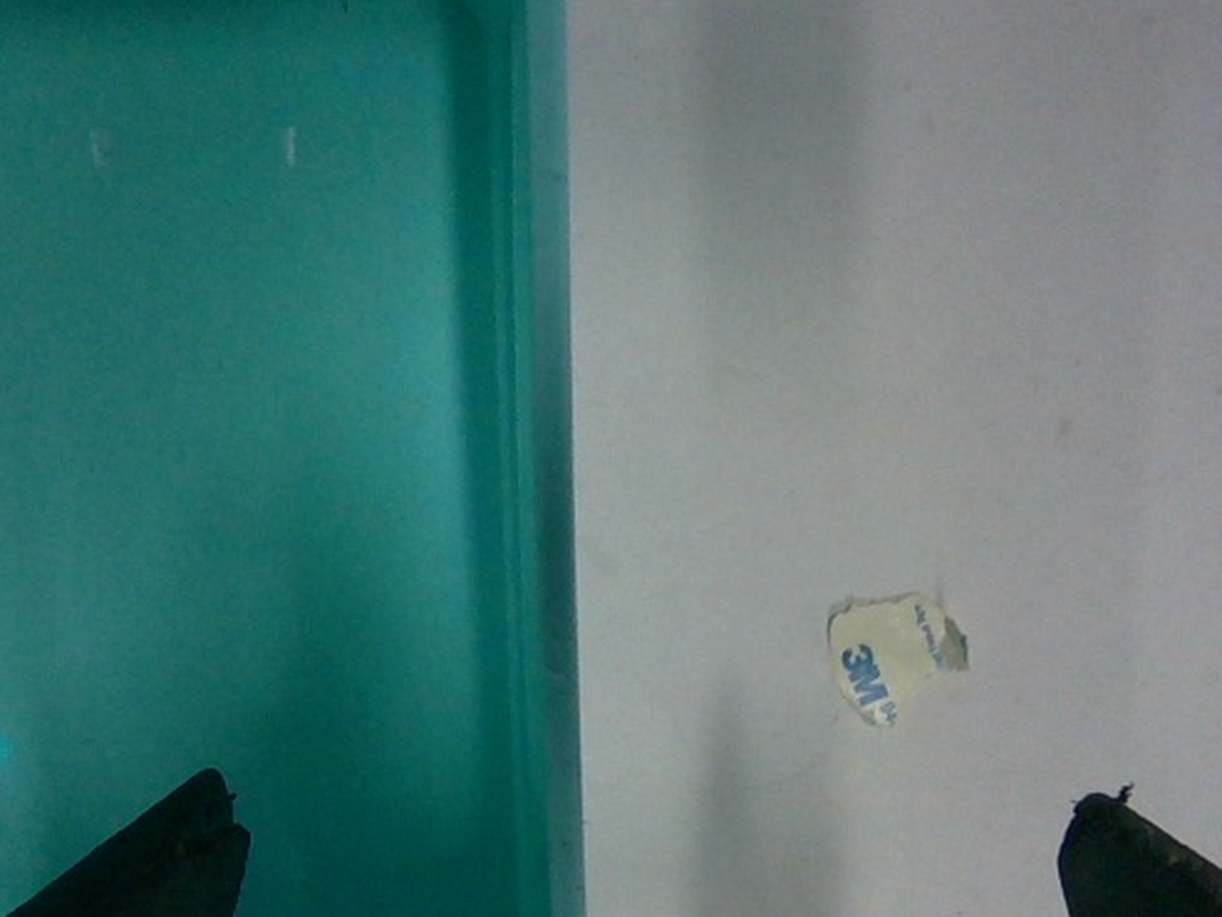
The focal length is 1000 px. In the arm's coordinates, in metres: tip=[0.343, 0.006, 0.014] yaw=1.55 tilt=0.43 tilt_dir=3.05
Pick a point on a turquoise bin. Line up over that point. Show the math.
Turquoise bin: at (159, 400)
Where the gripper would land: (597, 642)
Gap right in the image ≈ -0.092 m
Gap up in the image ≈ 0.049 m
Image right, in the arm's axes = (cos(yaw), sin(yaw)) = (cos(1.55), sin(1.55)) = (0.021, 1.000)
Image up, in the arm's axes = (-sin(yaw), cos(yaw)) = (-1.000, 0.021)
Move = gap right · image right + gap up · image up = -0.092 · (0.021, 1.000) + 0.049 · (-1.000, 0.021) = (-0.051, -0.091) m
Goal = tip + move = (0.343, 0.006) + (-0.051, -0.091) = (0.292, -0.085) m
Distance to move = √((-0.051)² + (-0.091)²) = 0.104 m
Already lined up (within 0.02 m)? 0.104 ≥ 0.02, so no
